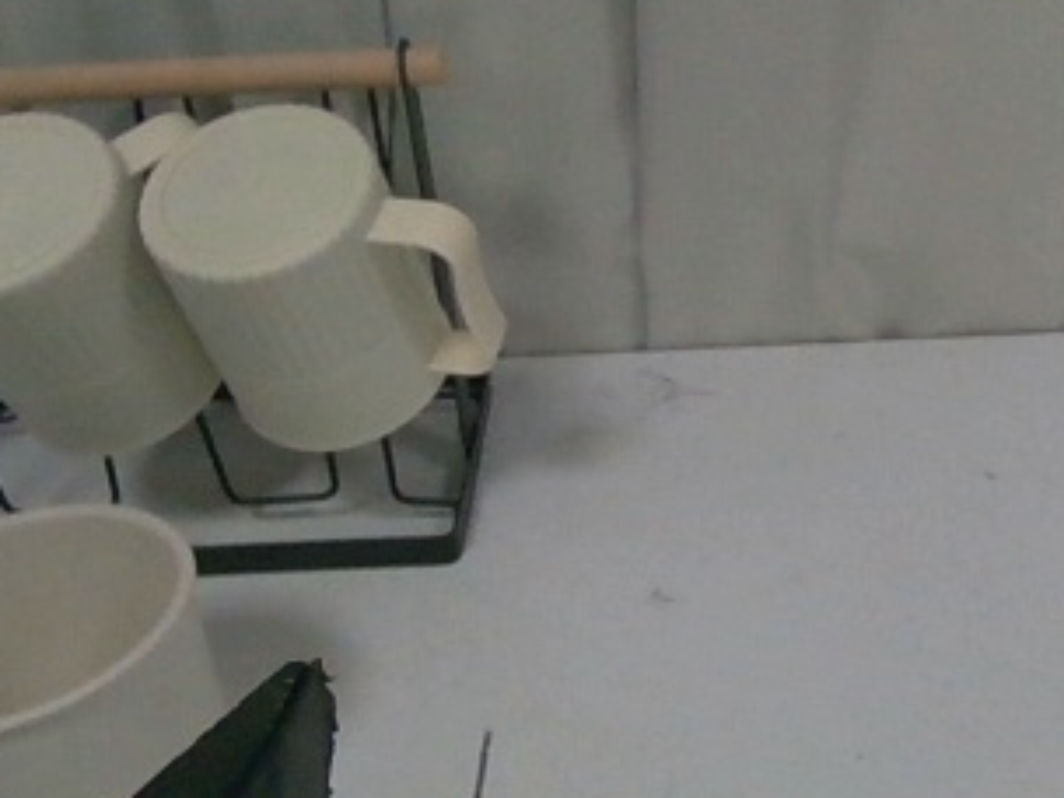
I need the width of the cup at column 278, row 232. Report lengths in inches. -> approximately 3.3 inches
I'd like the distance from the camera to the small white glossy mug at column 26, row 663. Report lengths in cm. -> approximately 42.0 centimeters
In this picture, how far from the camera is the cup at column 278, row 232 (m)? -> approximately 0.425 meters
